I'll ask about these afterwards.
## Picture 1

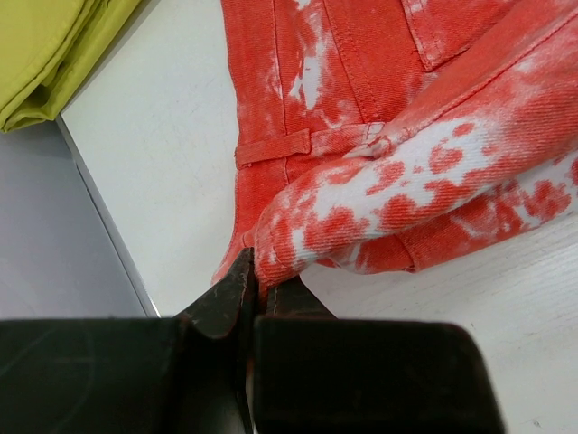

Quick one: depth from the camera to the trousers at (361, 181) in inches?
4.0 inches from the camera.
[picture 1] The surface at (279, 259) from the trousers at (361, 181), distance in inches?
The distance is about 1.3 inches.
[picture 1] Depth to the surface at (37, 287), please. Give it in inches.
I'd say 11.6 inches.
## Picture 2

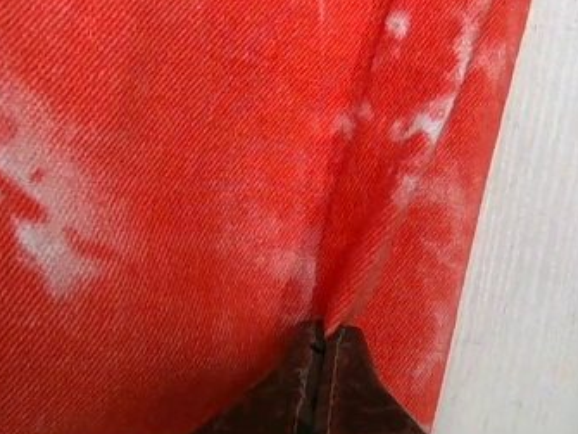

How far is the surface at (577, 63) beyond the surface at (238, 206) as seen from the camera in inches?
Depth difference is 1.6 inches.
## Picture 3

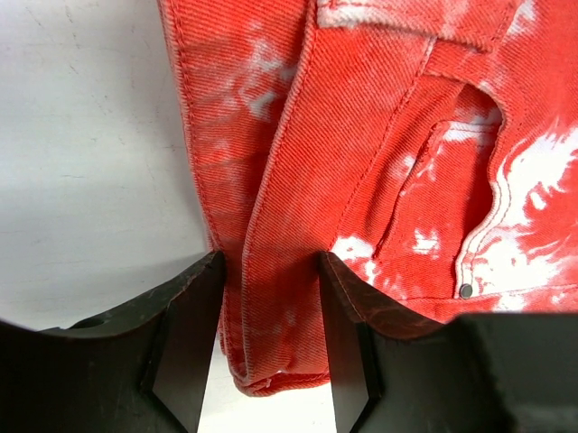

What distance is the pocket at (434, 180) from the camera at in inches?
It's about 5.8 inches away.
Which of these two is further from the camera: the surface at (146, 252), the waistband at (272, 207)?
The surface at (146, 252) is more distant.
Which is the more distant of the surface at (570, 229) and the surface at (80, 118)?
The surface at (570, 229) is more distant.
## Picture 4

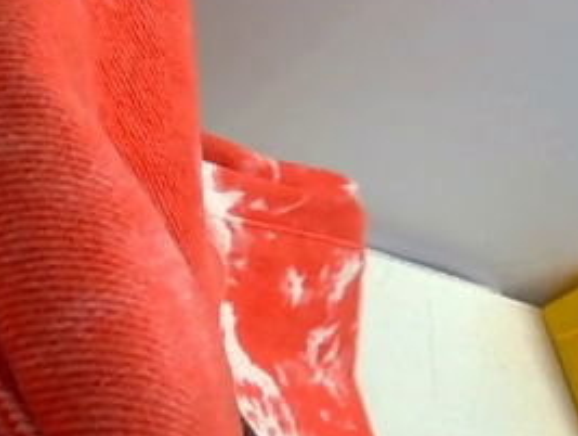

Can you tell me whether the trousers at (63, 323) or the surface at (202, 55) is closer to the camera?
The trousers at (63, 323) sit closer.
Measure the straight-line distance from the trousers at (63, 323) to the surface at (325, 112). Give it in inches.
roughly 14.9 inches
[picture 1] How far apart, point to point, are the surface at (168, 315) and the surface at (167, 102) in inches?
Straight line: 6.8 inches.
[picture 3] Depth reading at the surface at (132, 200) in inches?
I'd estimate 5.3 inches.
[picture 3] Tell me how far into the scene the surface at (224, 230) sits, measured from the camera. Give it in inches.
Roughly 5.3 inches.
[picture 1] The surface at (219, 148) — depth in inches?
10.3 inches.
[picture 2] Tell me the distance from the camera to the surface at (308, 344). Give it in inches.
About 4.9 inches from the camera.
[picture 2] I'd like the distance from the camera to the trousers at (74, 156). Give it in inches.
4.8 inches or so.
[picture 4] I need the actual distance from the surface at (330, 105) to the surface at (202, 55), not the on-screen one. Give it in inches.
Roughly 3.4 inches.
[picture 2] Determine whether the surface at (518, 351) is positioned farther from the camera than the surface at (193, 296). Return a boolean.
true
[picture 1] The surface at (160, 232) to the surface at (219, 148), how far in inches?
That's roughly 3.5 inches.
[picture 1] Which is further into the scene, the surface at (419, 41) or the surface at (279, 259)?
The surface at (419, 41), by depth.
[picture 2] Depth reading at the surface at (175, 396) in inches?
The camera is 5.3 inches from the surface at (175, 396).
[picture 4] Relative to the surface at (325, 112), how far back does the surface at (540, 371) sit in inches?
About 10.6 inches further away.
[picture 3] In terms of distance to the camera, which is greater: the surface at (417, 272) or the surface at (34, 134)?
The more distant is the surface at (417, 272).
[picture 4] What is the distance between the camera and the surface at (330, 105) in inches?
I'd estimate 17.3 inches.
